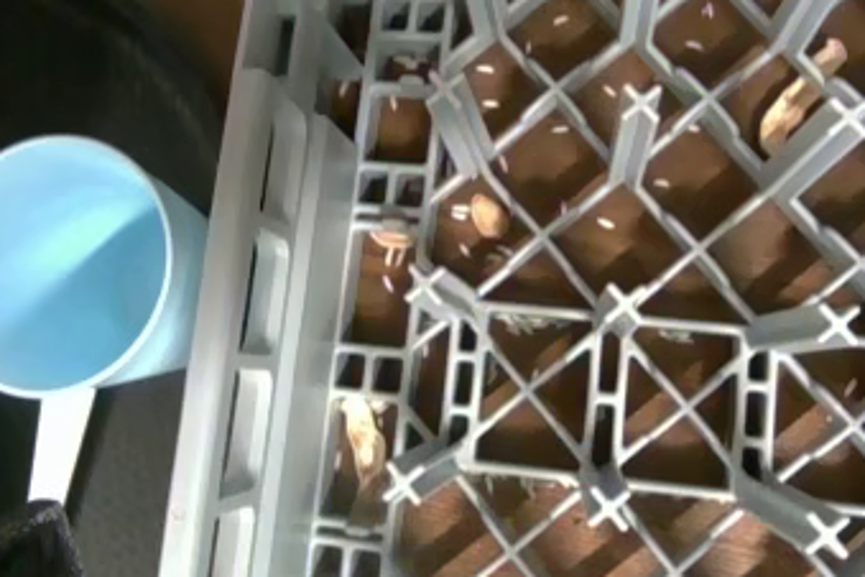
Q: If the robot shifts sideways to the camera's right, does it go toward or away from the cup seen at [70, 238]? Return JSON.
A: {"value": "away from"}
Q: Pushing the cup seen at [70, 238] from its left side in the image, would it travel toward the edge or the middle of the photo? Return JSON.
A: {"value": "the middle"}
